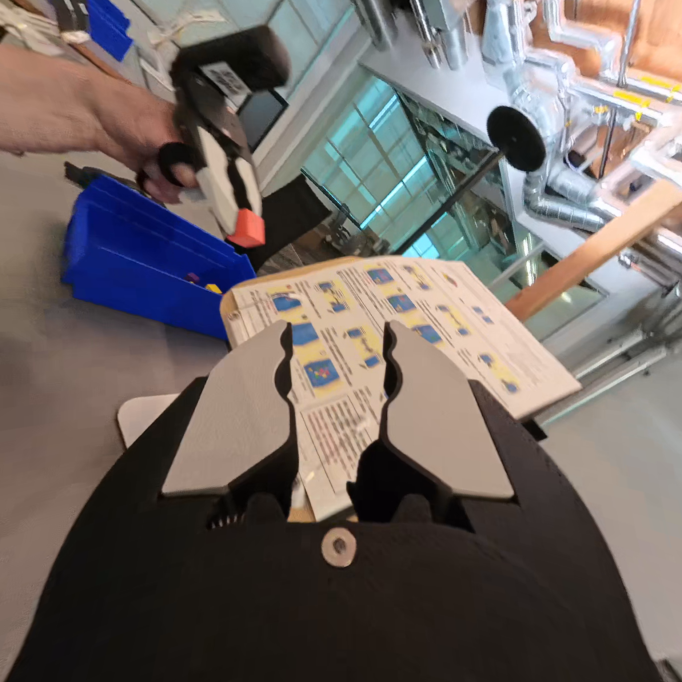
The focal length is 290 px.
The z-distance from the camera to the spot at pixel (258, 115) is 1.583 m.
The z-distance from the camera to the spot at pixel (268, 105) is 1.561 m.
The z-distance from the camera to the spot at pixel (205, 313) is 0.508 m.
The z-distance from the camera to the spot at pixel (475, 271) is 4.719 m.
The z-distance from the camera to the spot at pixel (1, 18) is 0.876 m.
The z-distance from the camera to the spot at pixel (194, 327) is 0.526 m.
